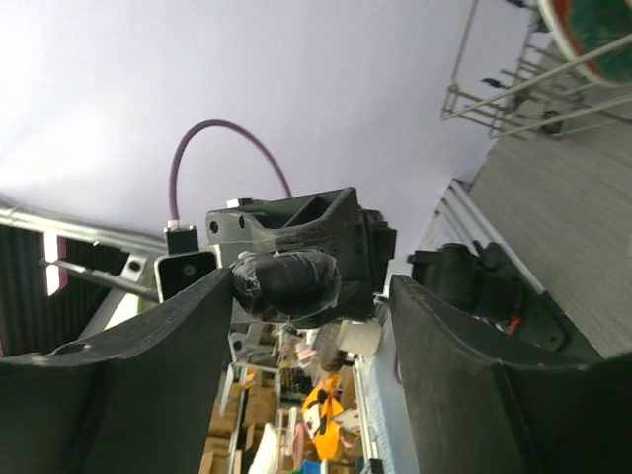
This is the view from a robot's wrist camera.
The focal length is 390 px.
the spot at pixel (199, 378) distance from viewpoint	109mm
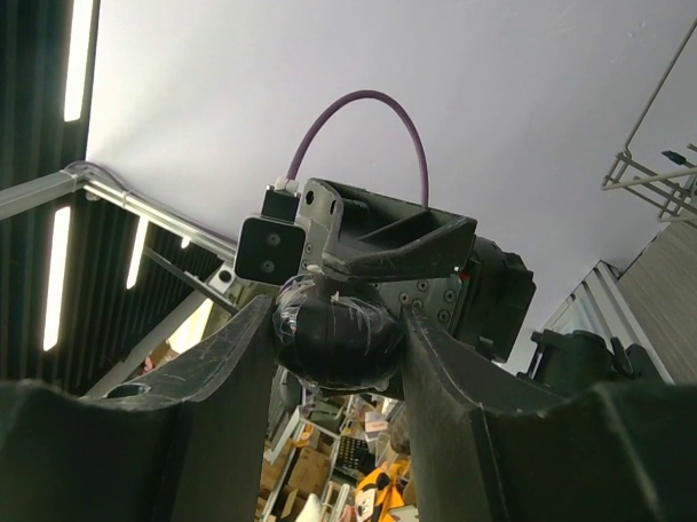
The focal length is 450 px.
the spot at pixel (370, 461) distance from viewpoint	3601mm
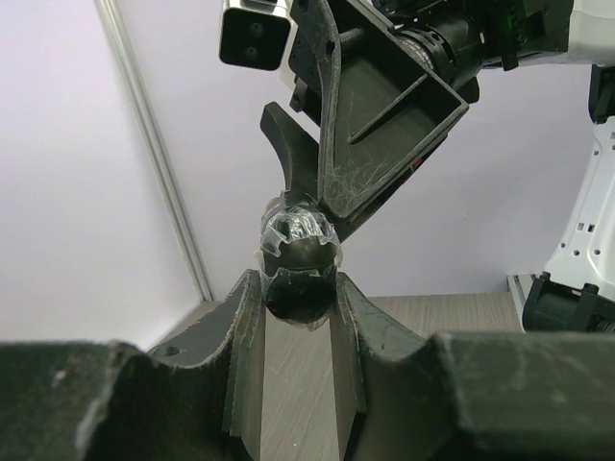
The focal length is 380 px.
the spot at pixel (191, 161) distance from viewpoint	885mm
